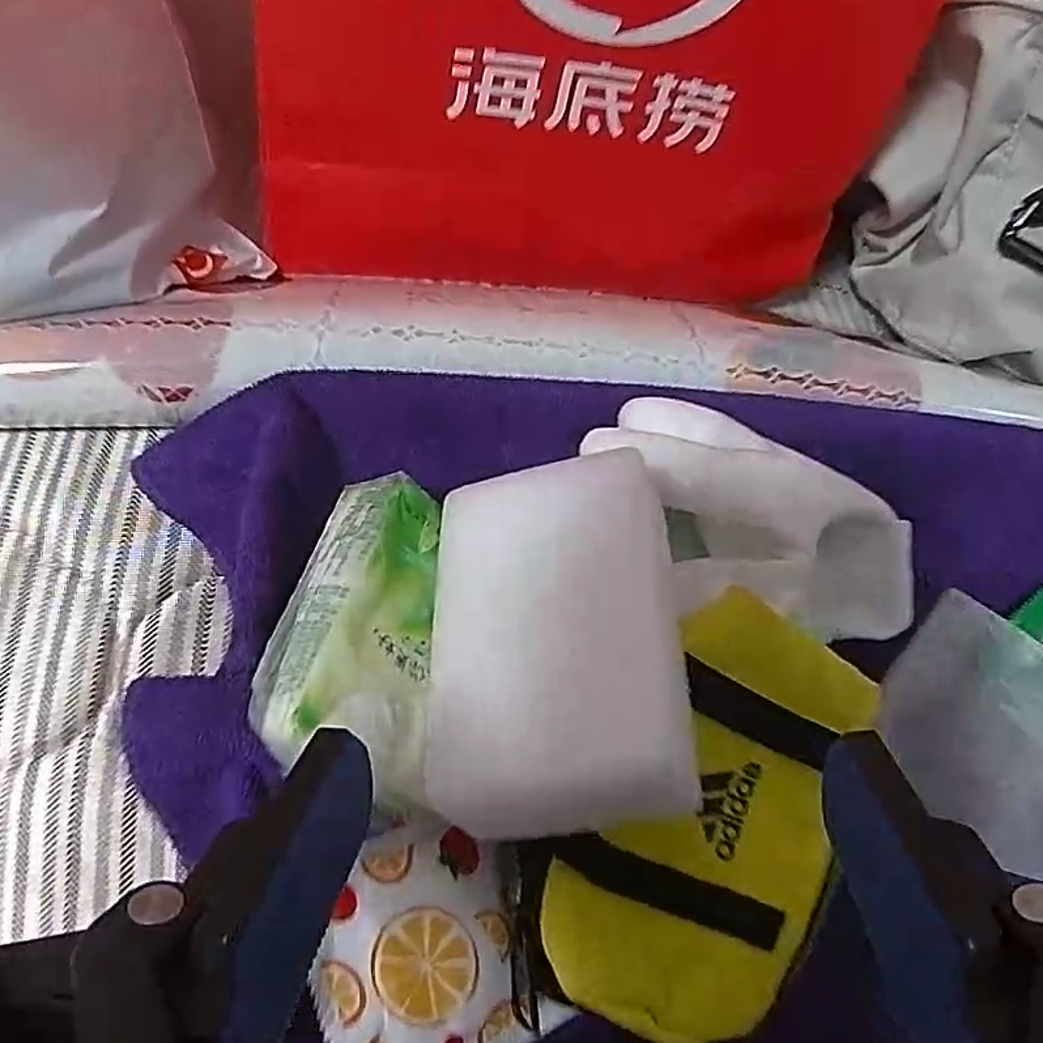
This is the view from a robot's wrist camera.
Of the right or left border of the picture, which does the green packet at (345, 656) sit nearer to?
=> left
Starting above the green packet at (345, 656), does the gripper need to move right in the image to reach the white foam block at (556, 651)?
=> yes
